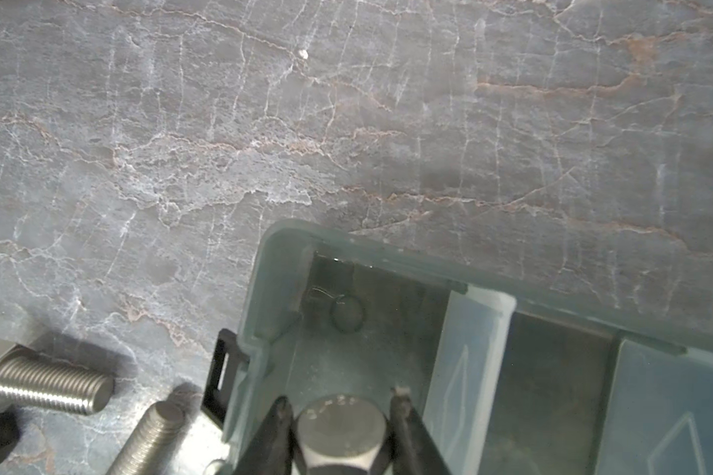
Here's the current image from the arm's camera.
**Measure the gap from the fingertips to the screw located at 342,446. Reply in plain English.**
About 2.1 cm.

